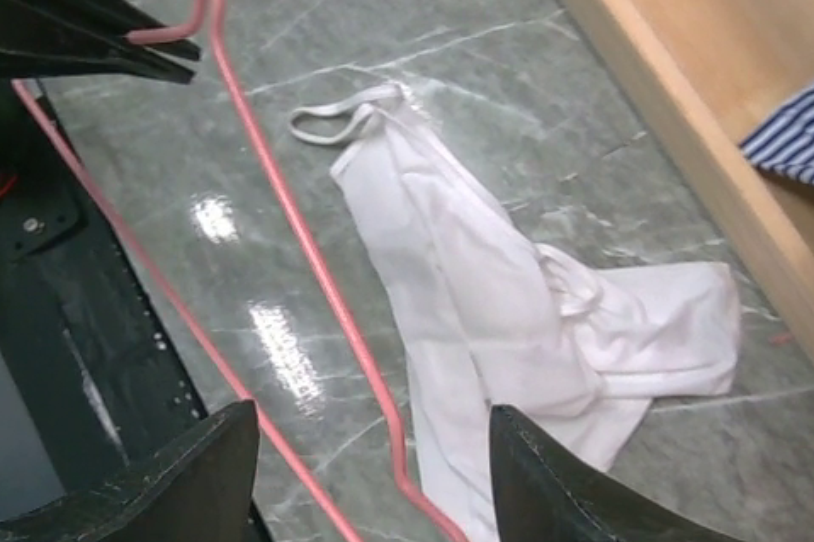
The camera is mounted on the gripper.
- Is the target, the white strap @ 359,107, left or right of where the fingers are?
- Left, as far as I can tell.
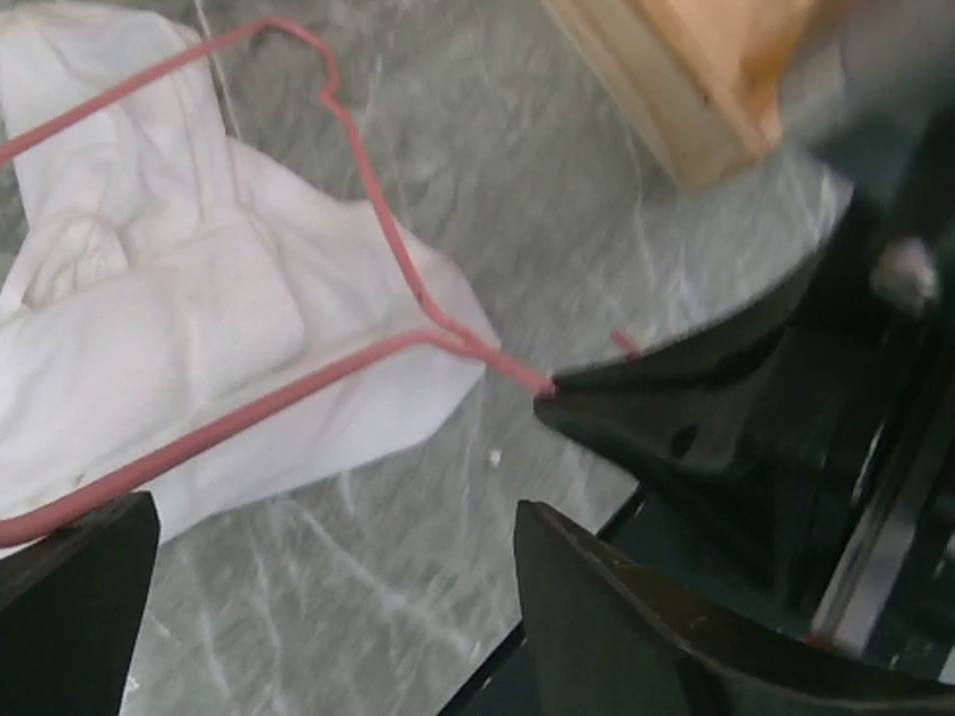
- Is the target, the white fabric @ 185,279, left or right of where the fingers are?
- Left, as far as I can tell.
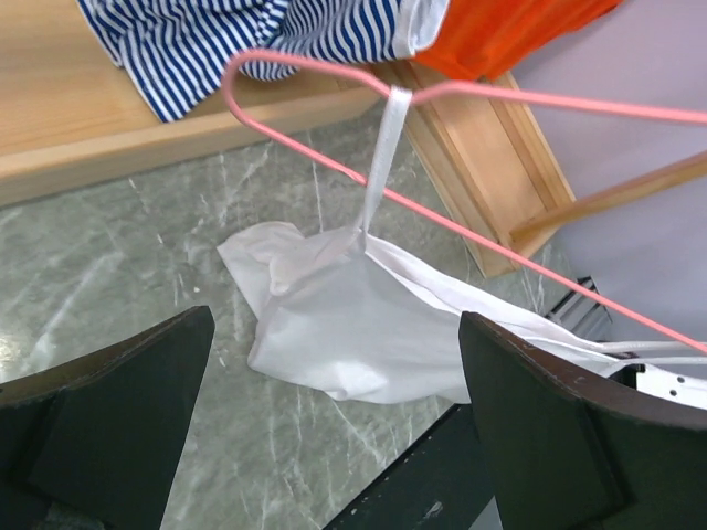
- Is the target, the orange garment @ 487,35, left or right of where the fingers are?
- Right, as far as I can tell.
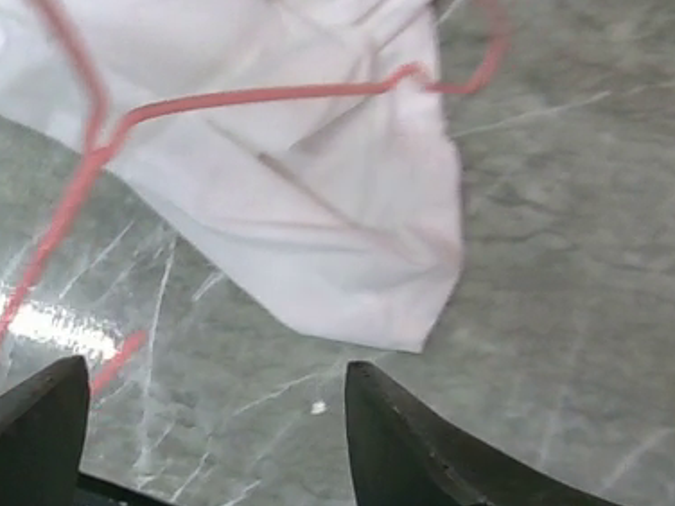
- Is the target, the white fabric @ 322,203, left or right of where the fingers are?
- Right, as far as I can tell.
